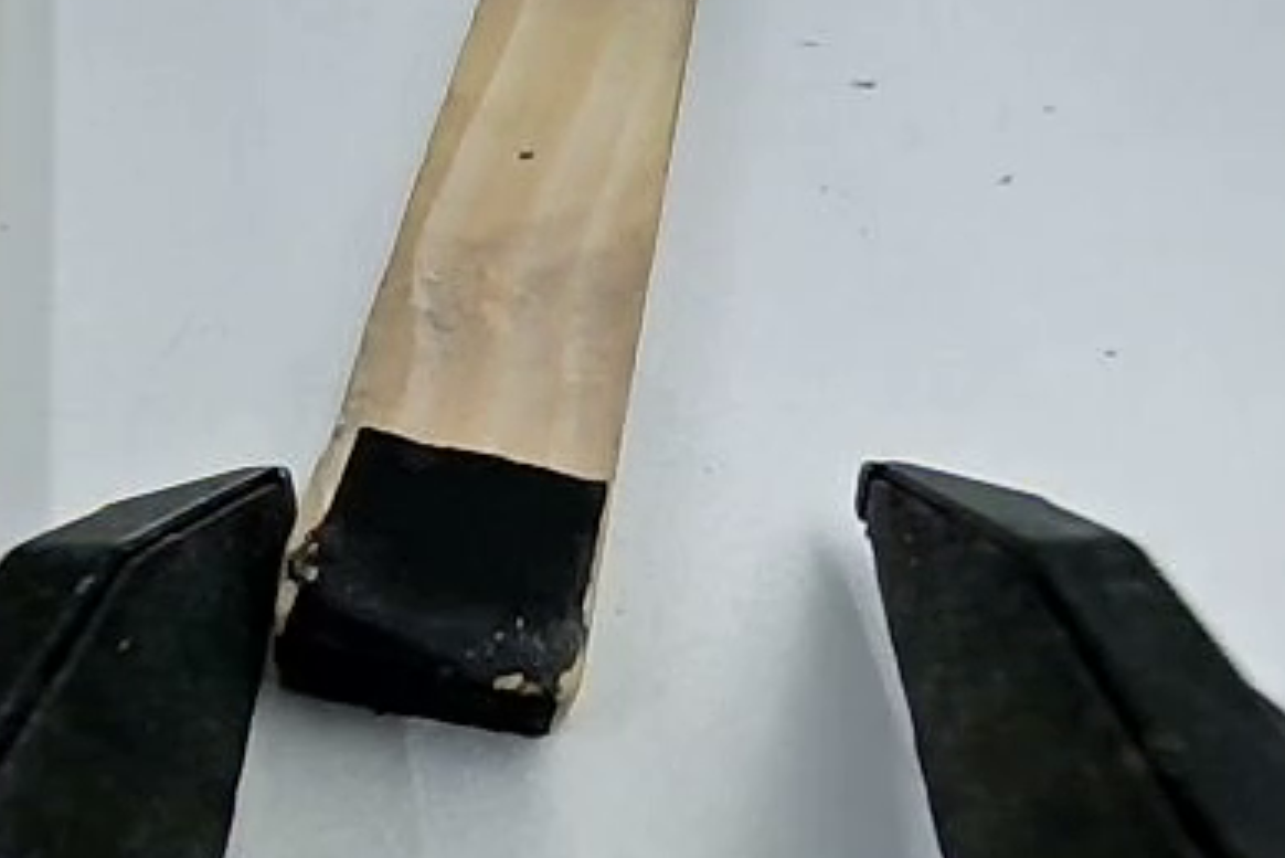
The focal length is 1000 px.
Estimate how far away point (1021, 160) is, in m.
0.131
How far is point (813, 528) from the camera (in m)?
0.105
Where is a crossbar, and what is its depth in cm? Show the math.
Position in the image: (531, 210)
Edges: (404, 221), (652, 266)
Apparent span = √((652 − 404)² + (266 − 221)²) = 252 px
Physical span ≈ 2.7 cm
Depth = focal length × physical span / apparent span = 1000 × 2.7 / 252 = 10.7 cm
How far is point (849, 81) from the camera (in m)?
0.136
